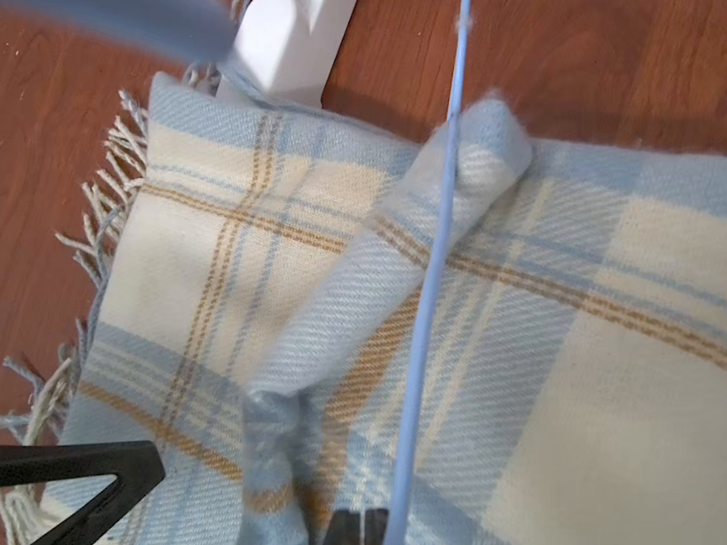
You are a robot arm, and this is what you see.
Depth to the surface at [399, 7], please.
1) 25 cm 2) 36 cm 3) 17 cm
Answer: 1
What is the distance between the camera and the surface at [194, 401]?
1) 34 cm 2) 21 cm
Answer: 2
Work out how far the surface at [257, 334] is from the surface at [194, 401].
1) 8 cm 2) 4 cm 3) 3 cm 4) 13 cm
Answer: 2
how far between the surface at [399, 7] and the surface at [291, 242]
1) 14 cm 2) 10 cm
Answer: 1
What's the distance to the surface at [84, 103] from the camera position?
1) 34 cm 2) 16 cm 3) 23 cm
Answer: 1
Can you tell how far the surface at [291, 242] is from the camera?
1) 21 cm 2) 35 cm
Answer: 1
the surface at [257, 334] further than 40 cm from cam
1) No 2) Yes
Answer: 1
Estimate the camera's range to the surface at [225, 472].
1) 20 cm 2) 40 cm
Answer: 1
